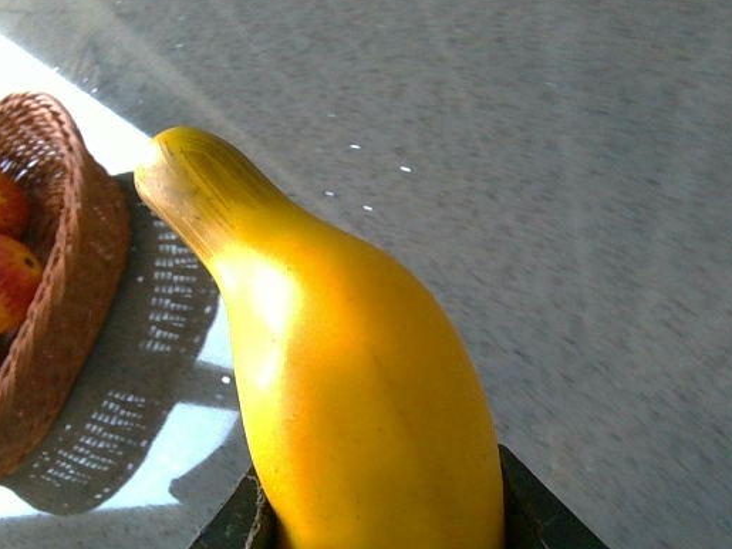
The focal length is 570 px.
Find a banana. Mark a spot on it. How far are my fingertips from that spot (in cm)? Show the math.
Where the fingertips would meet: pixel (382, 466), depth ≈ 10.0 cm
Banana: pixel (368, 424), depth ≈ 7.5 cm
Forward = object depth - fingertip depth = 7.5 - 10.0 = -2.5 cm
Right of the fingertips ≈ -0.4 cm
Down from the fingertips ≈ -1.1 cm
Total distance = √(forward² + right² + down²) = √((-2.5)² + (-0.4)² + (-1.1)²) = 2.8 cm
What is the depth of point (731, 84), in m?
0.269
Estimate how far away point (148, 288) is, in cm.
41.8
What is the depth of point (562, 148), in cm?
30.0
